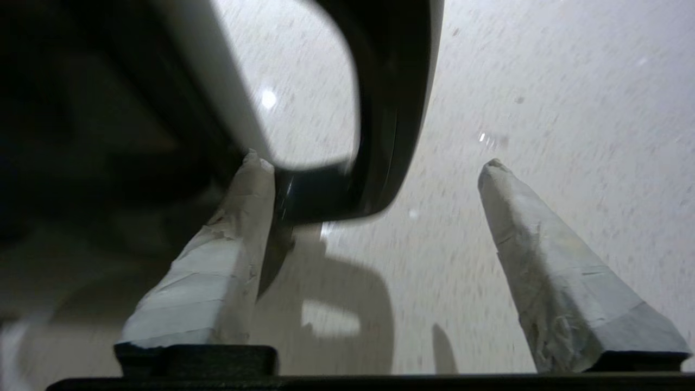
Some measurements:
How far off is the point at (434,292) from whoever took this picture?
22.0 cm
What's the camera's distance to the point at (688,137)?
27.3 cm
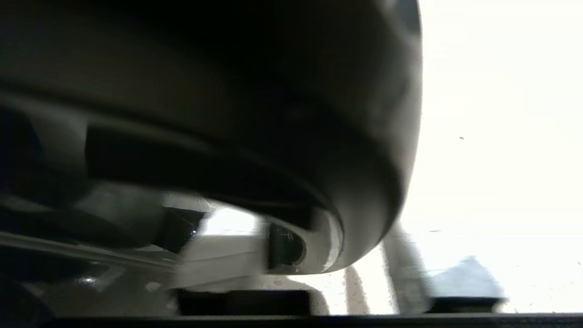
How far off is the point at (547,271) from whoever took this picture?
19.6 cm
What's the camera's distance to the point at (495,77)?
25.4 cm
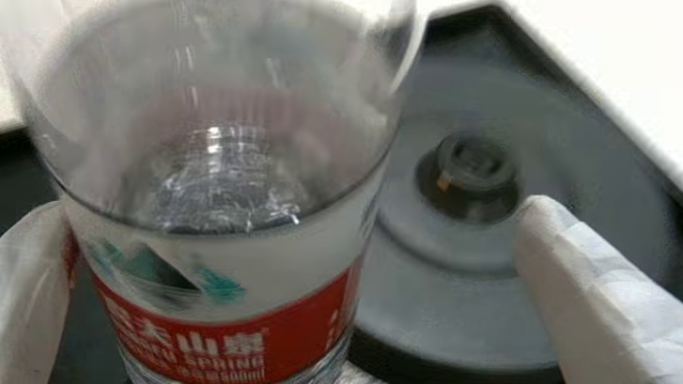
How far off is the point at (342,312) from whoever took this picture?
13.1 cm
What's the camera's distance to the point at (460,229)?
22.1 cm
